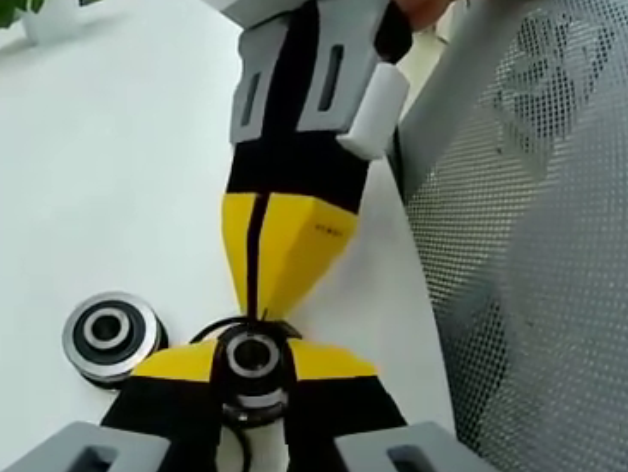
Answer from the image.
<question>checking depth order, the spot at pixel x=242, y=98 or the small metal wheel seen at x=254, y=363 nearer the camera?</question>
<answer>It looks like the small metal wheel seen at x=254, y=363 is nearer.</answer>
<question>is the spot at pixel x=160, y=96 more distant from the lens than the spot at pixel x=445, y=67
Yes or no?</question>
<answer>Yes.</answer>
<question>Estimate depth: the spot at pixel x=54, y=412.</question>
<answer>I'd say 10.8 cm.</answer>
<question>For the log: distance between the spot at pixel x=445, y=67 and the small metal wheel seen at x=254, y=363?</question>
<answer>The distance is about 24.0 cm.</answer>
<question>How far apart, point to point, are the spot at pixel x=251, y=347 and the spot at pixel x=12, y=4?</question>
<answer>Approximately 79.2 cm.</answer>
